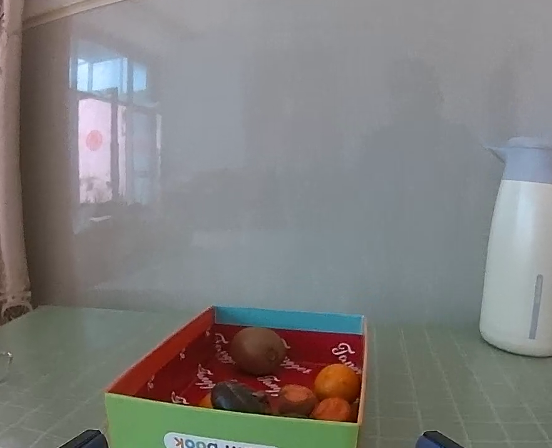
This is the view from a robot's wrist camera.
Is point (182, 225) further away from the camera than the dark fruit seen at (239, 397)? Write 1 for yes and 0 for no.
1

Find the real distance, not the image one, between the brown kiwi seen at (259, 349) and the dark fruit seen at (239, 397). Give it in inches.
About 6.0 in

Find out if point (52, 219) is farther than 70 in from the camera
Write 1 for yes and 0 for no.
0

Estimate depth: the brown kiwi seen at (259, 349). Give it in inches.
About 16.9 in

